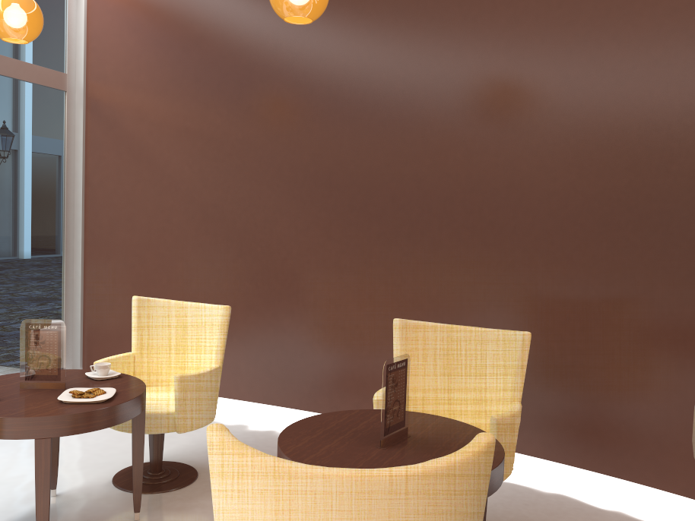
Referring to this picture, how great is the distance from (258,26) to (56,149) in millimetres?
1955

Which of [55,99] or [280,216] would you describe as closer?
[280,216]

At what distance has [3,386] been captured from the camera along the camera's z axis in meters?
3.25

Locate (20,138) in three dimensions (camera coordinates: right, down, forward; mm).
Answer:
(-2488, -930, 5157)

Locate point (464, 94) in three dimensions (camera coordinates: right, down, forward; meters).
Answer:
(0.76, -1.08, 4.35)

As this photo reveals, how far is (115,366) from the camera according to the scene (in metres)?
4.01

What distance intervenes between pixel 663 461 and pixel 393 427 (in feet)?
6.41

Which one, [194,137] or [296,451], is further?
[194,137]

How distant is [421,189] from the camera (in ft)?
14.9

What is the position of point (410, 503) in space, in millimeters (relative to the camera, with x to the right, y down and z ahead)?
(143, 548, 1524)

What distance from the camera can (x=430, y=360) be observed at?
364 centimetres

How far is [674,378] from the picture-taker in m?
3.66

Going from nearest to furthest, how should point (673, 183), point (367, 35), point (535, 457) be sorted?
1. point (673, 183)
2. point (535, 457)
3. point (367, 35)

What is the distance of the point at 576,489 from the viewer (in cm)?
395

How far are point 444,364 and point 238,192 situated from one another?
2313 mm

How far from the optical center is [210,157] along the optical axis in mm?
5243

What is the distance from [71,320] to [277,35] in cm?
294

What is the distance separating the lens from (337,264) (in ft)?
15.9

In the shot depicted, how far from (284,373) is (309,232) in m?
1.08

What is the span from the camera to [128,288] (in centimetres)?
558

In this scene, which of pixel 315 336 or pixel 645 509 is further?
pixel 315 336

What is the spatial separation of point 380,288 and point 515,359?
1518mm

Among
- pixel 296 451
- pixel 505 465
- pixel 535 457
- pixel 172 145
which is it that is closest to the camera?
pixel 296 451
